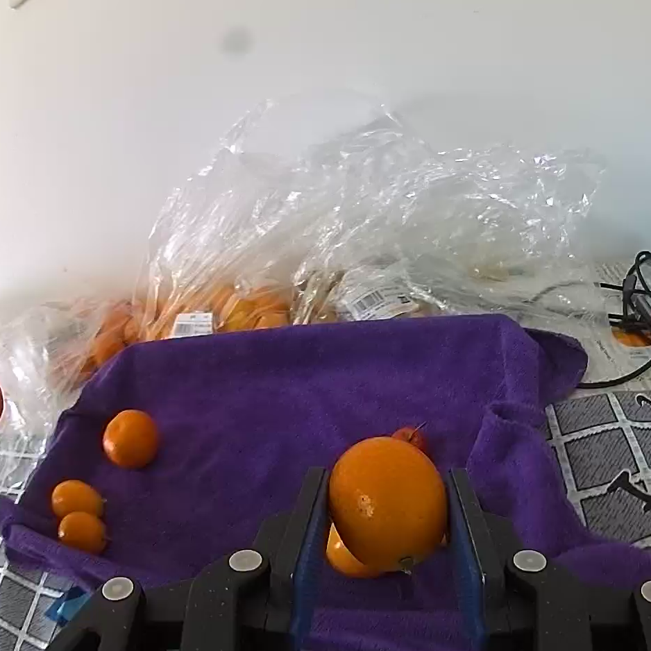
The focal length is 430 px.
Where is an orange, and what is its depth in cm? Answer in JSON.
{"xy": [388, 507], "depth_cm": 9.7}
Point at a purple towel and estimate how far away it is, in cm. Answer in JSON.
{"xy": [257, 407], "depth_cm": 29.6}
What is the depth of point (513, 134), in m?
0.353
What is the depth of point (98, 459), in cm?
27.2
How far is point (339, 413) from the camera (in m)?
0.279
